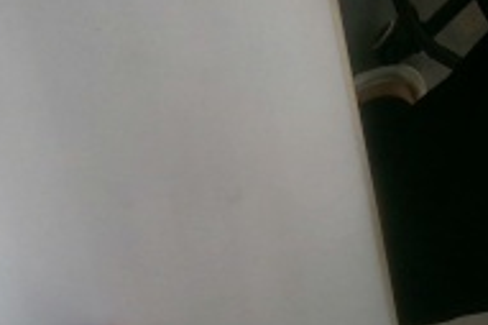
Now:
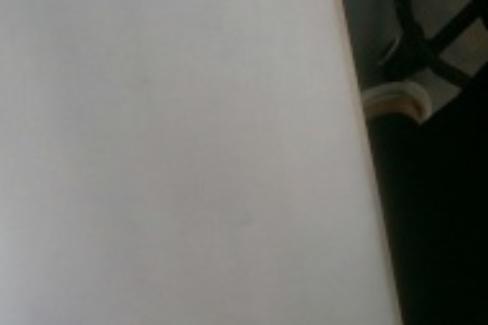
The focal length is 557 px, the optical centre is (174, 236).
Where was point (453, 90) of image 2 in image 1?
[445, 71]
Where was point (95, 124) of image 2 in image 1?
[84, 99]
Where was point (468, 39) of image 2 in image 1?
[463, 21]
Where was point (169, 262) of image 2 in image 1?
[160, 239]
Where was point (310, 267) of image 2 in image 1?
[301, 243]
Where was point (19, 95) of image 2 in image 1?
[7, 71]
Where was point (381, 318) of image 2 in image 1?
[372, 294]
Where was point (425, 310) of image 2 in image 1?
[417, 290]
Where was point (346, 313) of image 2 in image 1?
[337, 289]
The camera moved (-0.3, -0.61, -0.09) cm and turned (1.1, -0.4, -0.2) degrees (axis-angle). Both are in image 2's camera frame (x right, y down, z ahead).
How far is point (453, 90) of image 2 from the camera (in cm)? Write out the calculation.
In image 1: (445, 71)
Lens distortion: small
With the camera's turn undone = (445, 71) rotated by (-1.1, 0.4, 0.2) degrees = (449, 83)
Parallax in y = 83 - 90 = -7 px, too small to triangulate
Depth ≈ 78.1 cm
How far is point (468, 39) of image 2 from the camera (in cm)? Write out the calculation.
In image 1: (463, 21)
Lens distortion: small
With the camera's turn undone = (463, 21) rotated by (-1.1, 0.4, 0.2) degrees = (467, 33)
Parallax in y = 33 - 39 = -6 px, too small to triangulate
Depth ≈ 77.5 cm
